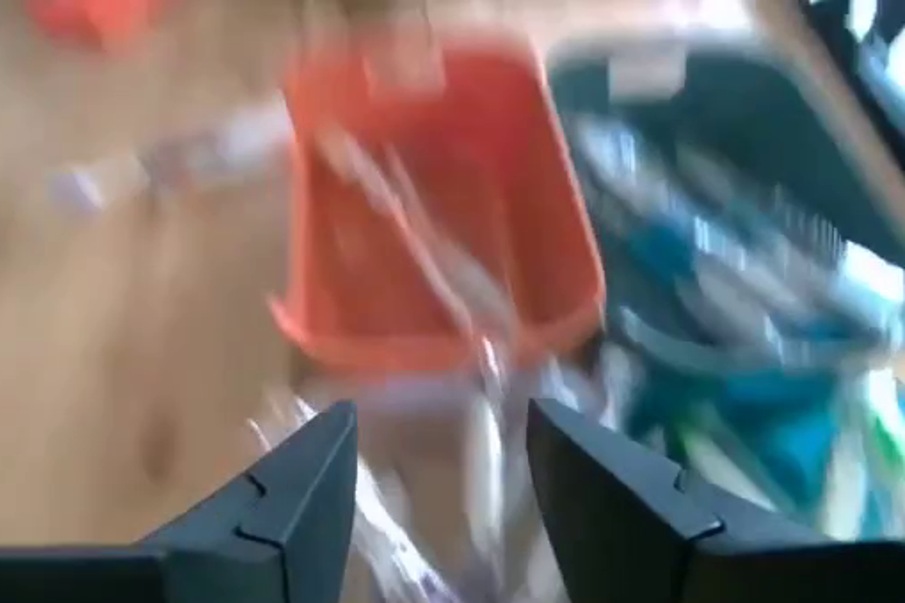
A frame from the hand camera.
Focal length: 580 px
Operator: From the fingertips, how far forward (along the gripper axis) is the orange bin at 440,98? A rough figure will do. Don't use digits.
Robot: two hundred ninety-four millimetres
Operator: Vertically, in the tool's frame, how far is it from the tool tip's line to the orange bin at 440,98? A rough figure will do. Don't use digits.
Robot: up fifty-nine millimetres
